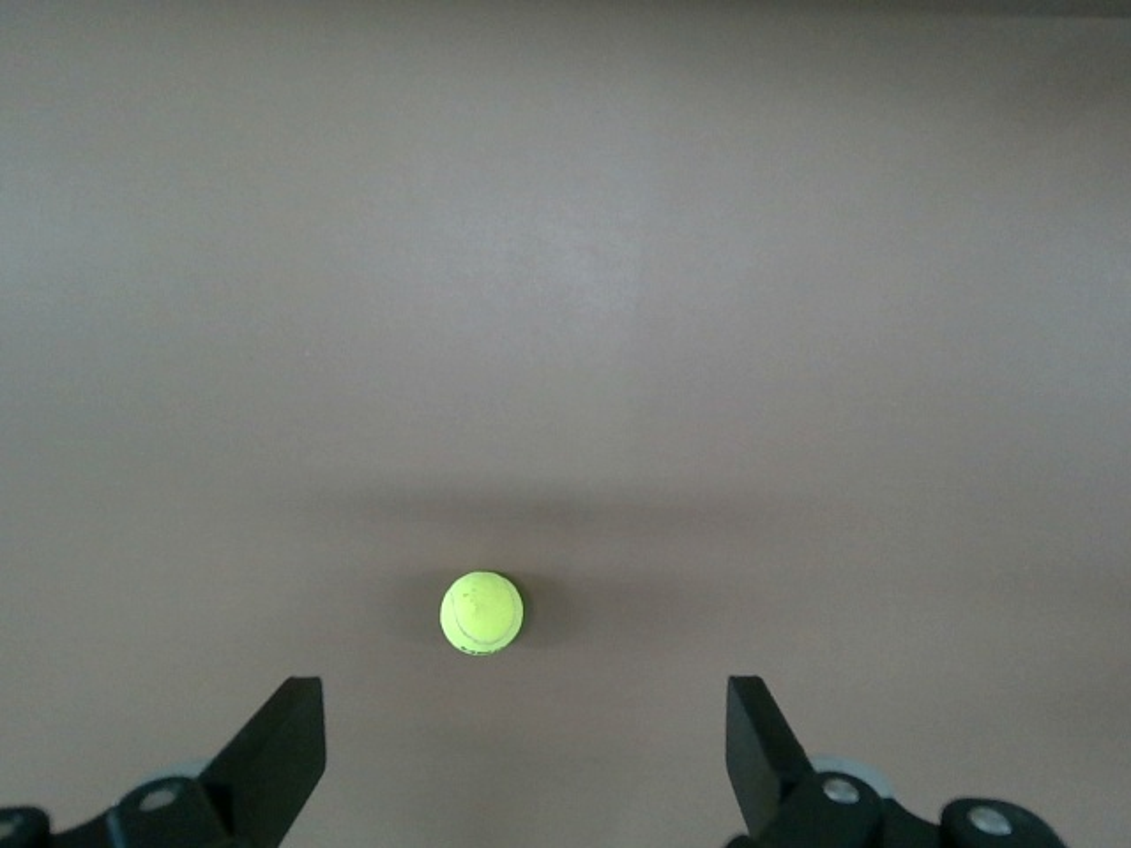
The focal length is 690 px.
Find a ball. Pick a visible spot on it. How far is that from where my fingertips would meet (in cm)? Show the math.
Where the fingertips would meet: pixel (528, 690), depth ≈ 16.4 cm
Ball: pixel (481, 610), depth ≈ 53.0 cm
Ahead = object depth - fingertip depth = 53.0 - 16.4 = 36.6 cm
Right of the fingertips ≈ -5.9 cm
Down from the fingertips ≈ 7.6 cm
Straight-line distance = sqrt(ahead^2 + right^2 + down^2) = sqrt(36.6^2 + (-5.9)^2 + 7.6^2) = 37.8 cm
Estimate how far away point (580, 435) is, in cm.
57.1
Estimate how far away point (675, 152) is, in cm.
54.7
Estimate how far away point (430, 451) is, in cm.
57.2
